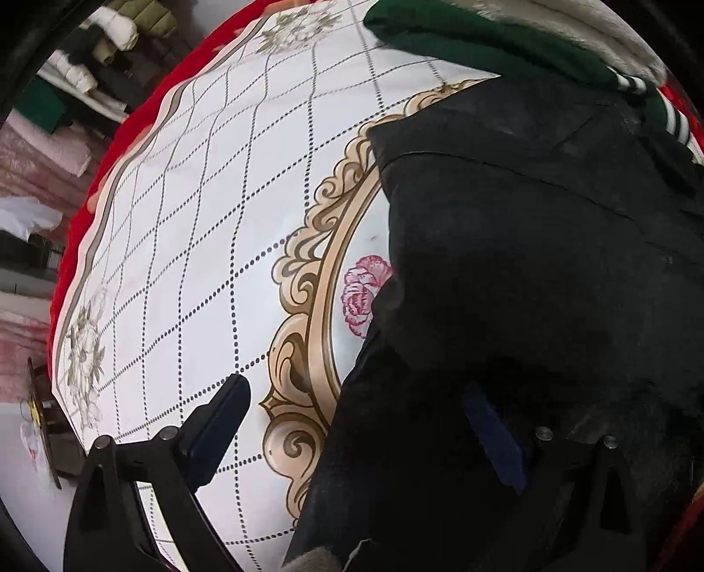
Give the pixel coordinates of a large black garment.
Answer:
[528,273]

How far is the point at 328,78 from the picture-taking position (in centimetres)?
19.0

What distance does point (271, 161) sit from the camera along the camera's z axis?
0.180 m

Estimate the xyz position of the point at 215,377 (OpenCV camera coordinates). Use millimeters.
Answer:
(-95, 56, 158)

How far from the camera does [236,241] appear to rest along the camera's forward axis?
0.173 metres

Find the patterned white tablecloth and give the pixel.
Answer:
[211, 229]

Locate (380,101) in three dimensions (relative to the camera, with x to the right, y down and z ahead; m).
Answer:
(0.019, -0.151, 0.170)

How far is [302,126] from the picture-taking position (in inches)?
7.13

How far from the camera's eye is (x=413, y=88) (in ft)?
0.546

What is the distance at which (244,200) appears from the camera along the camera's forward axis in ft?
0.584

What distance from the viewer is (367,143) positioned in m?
0.164

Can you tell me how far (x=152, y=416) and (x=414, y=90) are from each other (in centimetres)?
35.0

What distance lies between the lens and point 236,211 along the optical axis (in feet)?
0.582
